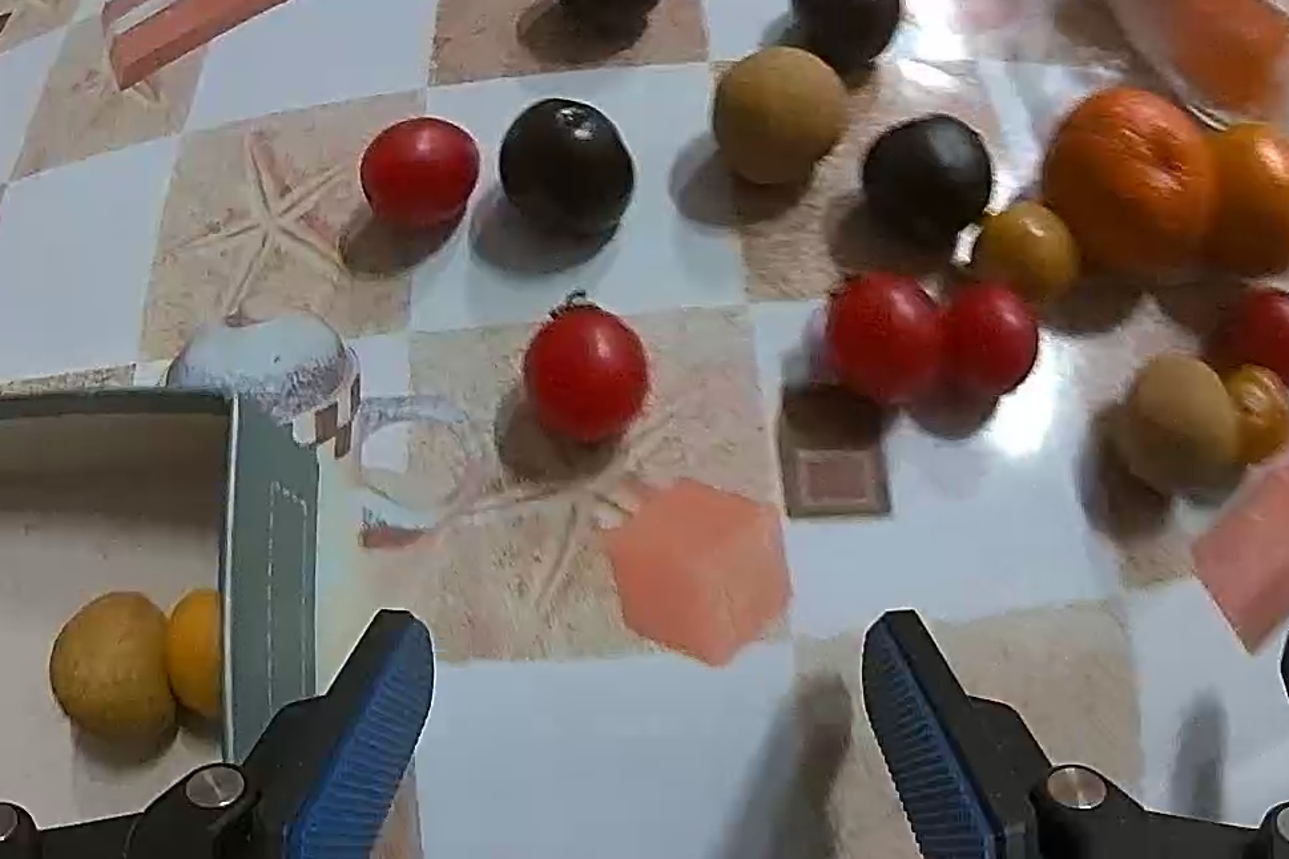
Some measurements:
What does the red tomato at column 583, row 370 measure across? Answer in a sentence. It measures about 2cm.
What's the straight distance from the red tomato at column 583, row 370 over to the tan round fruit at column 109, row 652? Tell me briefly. About 9cm.
